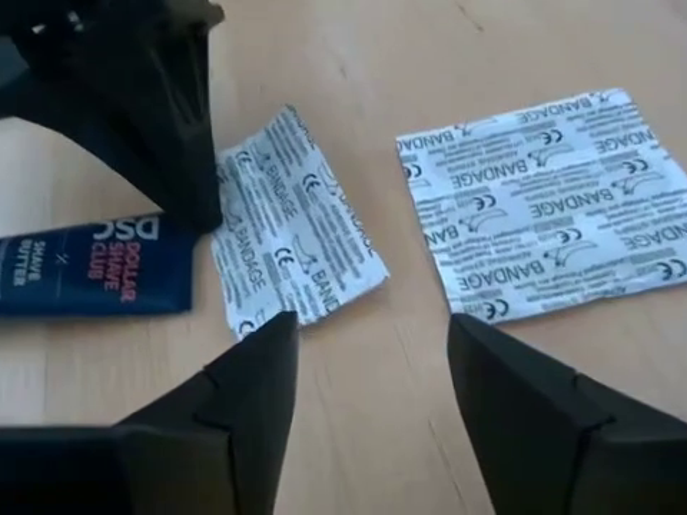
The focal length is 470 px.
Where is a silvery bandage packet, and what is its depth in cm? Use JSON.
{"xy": [567, 221], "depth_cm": 15.7}
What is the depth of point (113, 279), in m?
0.166
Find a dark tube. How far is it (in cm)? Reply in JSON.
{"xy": [105, 269], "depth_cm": 16.7}
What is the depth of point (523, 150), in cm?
17.4
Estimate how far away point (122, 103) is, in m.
0.148
